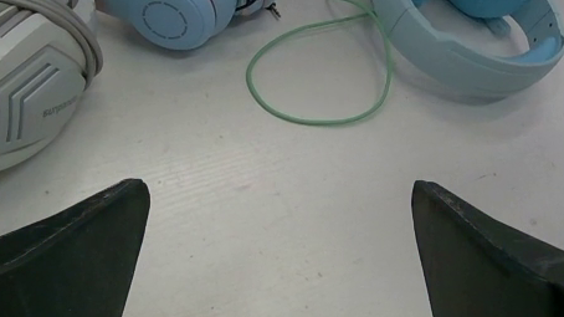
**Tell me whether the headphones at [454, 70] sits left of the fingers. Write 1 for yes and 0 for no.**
0

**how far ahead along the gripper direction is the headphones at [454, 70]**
about 21.9 cm

